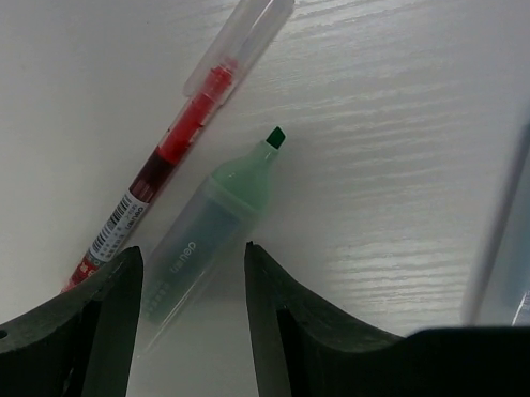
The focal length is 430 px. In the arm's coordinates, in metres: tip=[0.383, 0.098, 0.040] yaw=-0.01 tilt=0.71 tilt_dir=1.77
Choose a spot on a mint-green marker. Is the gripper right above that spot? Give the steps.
Mint-green marker: at (228, 203)
Spot straight below the gripper: (193, 255)
Error right in the image ≈ 0.013 m
Error up in the image ≈ 0.019 m
Image right, in the arm's axes = (cos(yaw), sin(yaw)) = (cos(-0.01), sin(-0.01)) = (1.000, -0.010)
Image up, in the arm's axes = (-sin(yaw), cos(yaw)) = (0.010, 1.000)
Move = error right · image right + error up · image up = 0.013 · (1.000, -0.010) + 0.019 · (0.010, 1.000) = (0.013, 0.019) m
New position = tip + move = (0.383, 0.098) + (0.013, 0.019) = (0.396, 0.117) m
Length of the move = √(0.013² + 0.019²) = 0.023 m
Lined up (within 0.02 m)? 0.023 ≥ 0.02, so no
